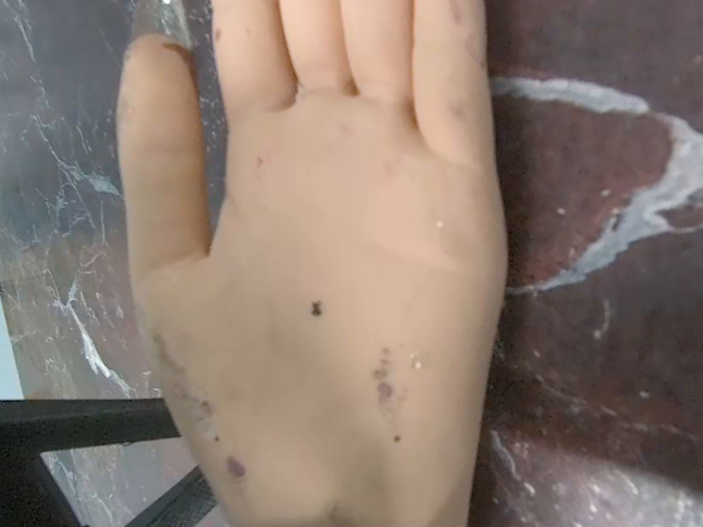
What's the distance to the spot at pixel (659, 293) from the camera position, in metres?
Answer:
0.094
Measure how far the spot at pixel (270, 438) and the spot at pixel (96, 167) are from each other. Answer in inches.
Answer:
8.5
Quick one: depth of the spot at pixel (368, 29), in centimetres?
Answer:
11.2
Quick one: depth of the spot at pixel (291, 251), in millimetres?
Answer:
119
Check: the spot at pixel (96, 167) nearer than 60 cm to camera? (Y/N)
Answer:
Y
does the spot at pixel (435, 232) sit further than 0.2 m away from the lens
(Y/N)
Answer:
N
